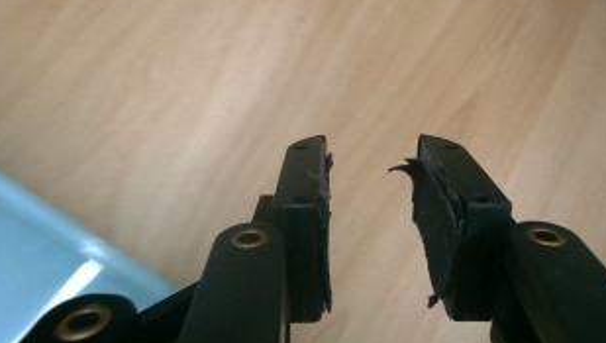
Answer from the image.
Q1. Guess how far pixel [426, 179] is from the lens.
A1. about 101 millimeters

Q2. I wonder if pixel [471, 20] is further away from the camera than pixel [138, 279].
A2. yes

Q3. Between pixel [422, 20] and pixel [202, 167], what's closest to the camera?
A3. pixel [202, 167]

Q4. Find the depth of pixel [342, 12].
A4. about 264 millimeters

